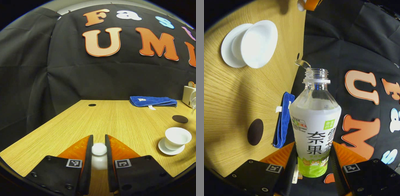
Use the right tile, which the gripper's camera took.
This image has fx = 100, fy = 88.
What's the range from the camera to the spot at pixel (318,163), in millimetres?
about 95 millimetres
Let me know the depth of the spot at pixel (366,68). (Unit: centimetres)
about 63.0 centimetres
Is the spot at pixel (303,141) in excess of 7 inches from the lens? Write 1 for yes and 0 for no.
0
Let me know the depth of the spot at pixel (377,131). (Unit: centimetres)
about 43.6 centimetres
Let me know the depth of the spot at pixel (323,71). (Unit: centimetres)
about 8.7 centimetres
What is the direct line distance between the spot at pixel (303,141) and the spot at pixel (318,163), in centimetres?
about 5.1 centimetres
